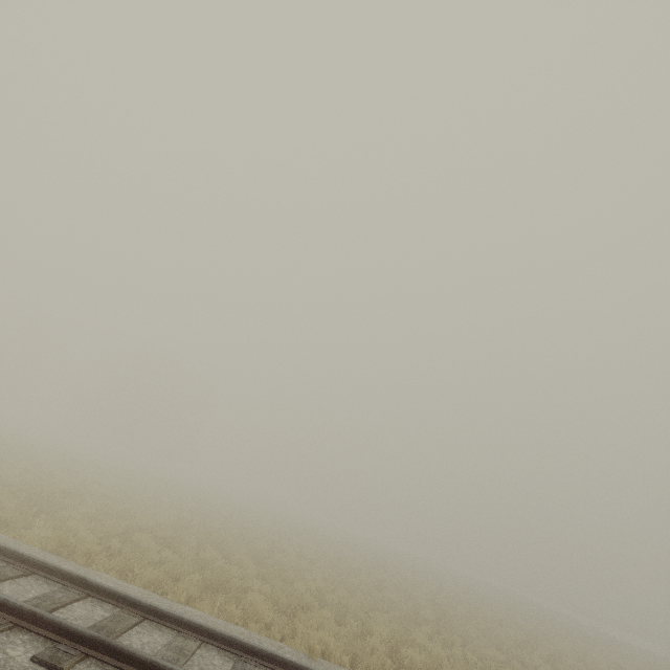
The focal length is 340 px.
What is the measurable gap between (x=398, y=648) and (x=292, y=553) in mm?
10298

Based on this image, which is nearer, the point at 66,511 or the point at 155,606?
the point at 155,606

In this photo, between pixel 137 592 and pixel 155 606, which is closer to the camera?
pixel 155 606

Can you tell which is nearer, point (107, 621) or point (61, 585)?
point (107, 621)

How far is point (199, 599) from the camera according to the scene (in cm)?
842

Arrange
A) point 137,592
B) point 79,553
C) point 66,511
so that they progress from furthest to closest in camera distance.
point 66,511 → point 79,553 → point 137,592

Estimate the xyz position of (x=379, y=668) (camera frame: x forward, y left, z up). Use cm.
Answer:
(749, -99, -745)

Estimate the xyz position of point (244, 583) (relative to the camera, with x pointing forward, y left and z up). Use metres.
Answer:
(10.56, 2.86, -7.84)

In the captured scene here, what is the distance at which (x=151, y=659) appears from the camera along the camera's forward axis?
4.30 meters

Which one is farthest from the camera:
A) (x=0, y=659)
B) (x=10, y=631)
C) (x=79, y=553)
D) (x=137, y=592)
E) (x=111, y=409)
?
(x=111, y=409)

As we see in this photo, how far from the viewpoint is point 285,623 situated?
8227 mm

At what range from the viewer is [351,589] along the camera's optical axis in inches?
553

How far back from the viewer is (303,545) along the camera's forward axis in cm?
2202

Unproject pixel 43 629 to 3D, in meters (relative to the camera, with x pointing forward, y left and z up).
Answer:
(4.41, 3.84, -3.88)

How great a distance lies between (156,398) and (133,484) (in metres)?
31.4

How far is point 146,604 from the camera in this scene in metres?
5.75

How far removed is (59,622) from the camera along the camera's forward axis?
443 centimetres

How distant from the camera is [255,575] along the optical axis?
1231 cm
